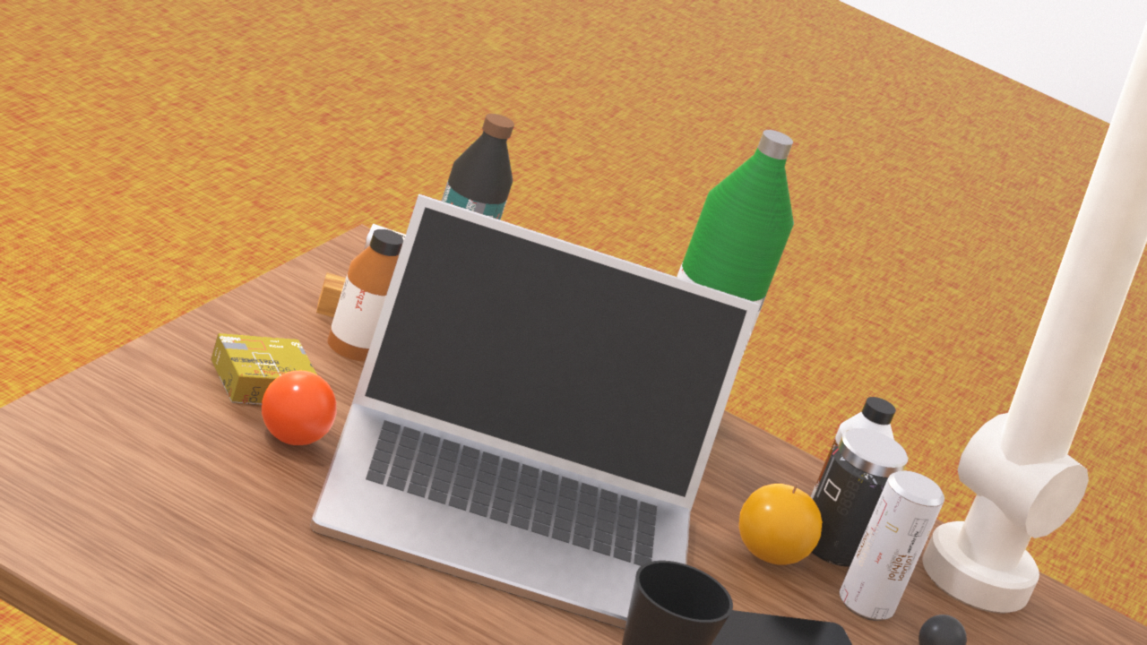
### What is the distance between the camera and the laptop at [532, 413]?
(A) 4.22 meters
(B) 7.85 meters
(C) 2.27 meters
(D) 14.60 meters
(C)

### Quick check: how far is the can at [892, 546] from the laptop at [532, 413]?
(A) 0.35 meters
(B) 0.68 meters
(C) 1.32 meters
(A)

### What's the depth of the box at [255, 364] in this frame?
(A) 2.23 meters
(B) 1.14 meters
(A)

